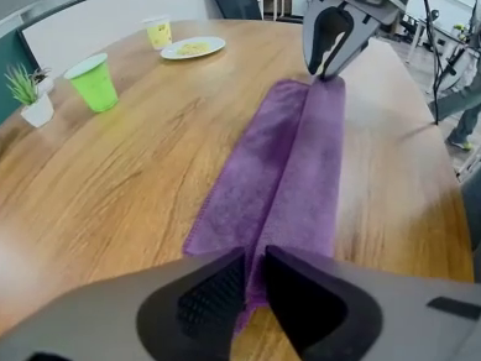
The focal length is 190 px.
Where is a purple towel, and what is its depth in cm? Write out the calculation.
Location: (273, 192)
Edge pixels: (224, 168), (334, 229)
Size in pixels = √((334 - 224)² + (229 - 168)²) = 126 px
True size ≈ 11.2 cm
Distance = focal length · true size / size in pixels = 190 · 11.2 / 126 = 16.9 cm
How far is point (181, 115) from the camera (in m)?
0.235
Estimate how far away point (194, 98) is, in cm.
26.0
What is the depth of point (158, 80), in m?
0.306
